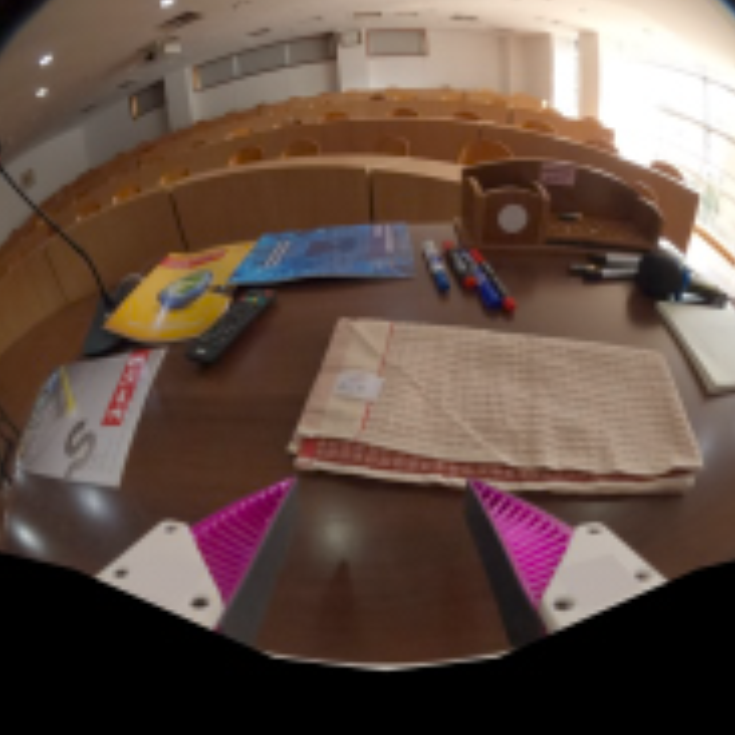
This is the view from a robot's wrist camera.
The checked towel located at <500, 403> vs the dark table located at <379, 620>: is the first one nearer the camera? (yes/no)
no
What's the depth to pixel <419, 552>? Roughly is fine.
About 9 inches.
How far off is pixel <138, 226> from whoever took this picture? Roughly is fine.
Around 86 inches.
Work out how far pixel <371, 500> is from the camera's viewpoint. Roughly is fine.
Around 10 inches.
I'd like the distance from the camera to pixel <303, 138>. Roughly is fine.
It's 107 inches away.
